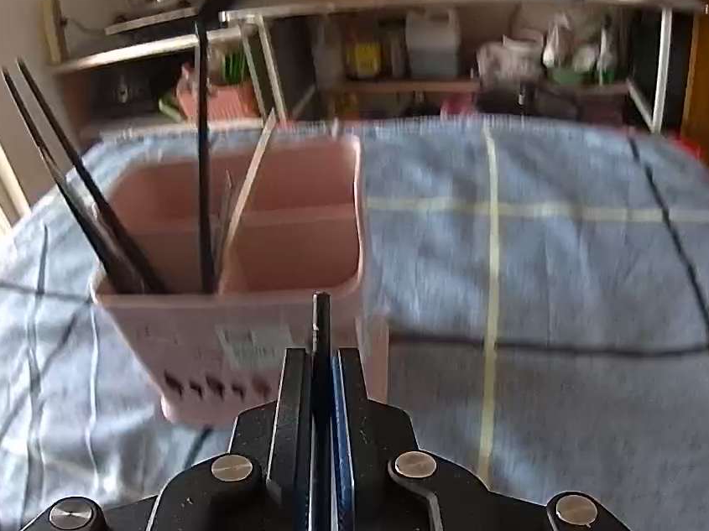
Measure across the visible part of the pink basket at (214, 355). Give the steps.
Physical span ≈ 13.8 cm
Edge pixels: (106, 309), (362, 257)
Span in pixels = √((362 - 106)² + (309 - 257)²) = 261 px
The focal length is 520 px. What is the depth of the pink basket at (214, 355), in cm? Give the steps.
Distance = focal length × physical span / span in pixels = 520 × 13.8 / 261 = 27.5 cm
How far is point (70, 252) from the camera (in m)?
0.50
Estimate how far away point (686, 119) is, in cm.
111.6
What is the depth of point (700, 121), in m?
1.10
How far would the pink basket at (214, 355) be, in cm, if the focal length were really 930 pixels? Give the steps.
Distance = focal length × physical span / span in pixels = 930 × 13.8 / 261 = 49.2 cm
